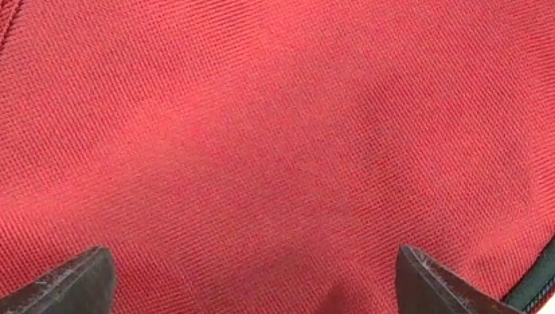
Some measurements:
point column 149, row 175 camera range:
6.5 inches
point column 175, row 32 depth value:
6.5 inches
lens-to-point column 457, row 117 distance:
7.2 inches
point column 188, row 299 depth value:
6.3 inches
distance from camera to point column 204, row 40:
6.6 inches
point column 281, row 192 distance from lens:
6.8 inches
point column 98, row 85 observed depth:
6.3 inches
